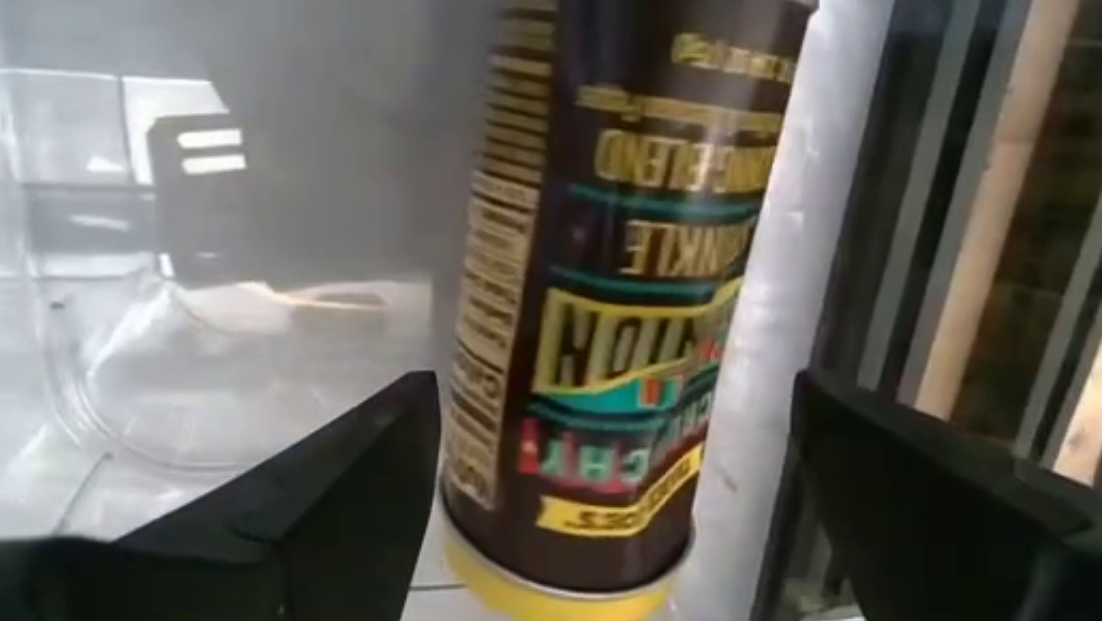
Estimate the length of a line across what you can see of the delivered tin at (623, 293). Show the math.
Real size ≈ 4.1 cm
Edges: (467, 257), (729, 318)
Size in pixels = √((729 - 467)² + (318 - 257)²) = 269 px
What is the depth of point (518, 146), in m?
0.100
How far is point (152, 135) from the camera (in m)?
0.131
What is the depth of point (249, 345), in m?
0.148
